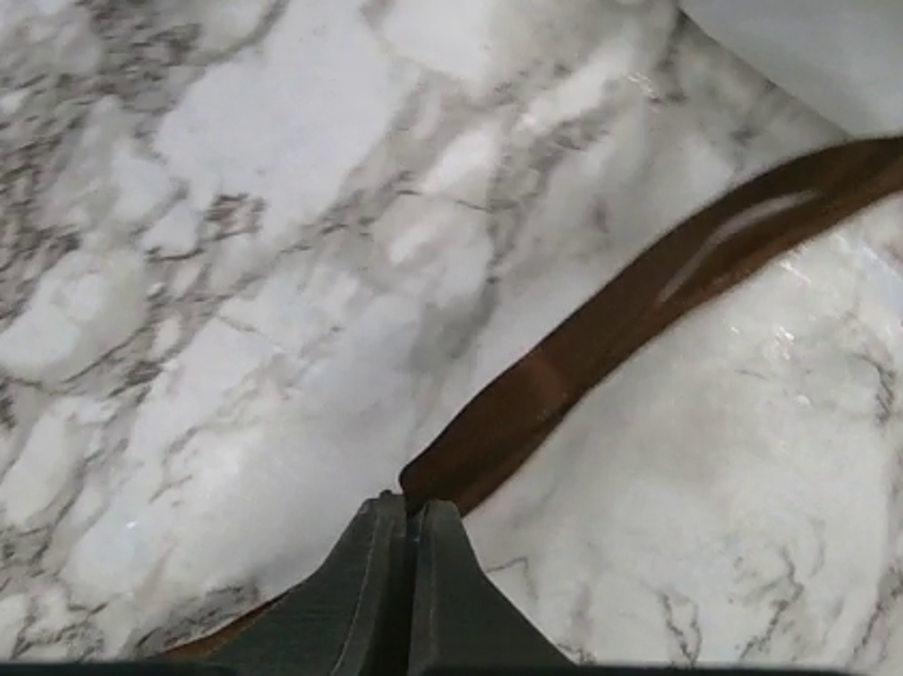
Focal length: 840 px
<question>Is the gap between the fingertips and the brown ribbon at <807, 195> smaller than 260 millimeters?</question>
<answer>yes</answer>
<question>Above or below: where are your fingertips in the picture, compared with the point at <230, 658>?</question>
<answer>above</answer>
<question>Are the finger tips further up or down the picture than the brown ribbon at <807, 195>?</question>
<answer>down</answer>
